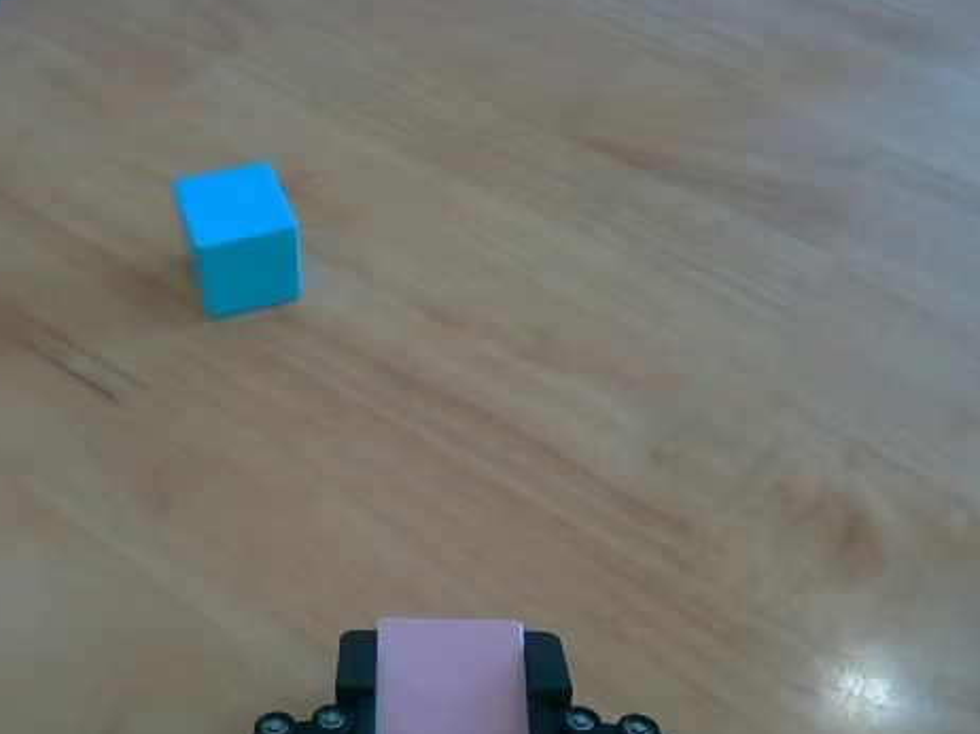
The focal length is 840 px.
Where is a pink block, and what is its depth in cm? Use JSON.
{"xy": [452, 726], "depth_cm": 15.5}
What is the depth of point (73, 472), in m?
0.223
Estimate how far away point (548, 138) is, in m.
0.318
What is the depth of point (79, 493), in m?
0.219
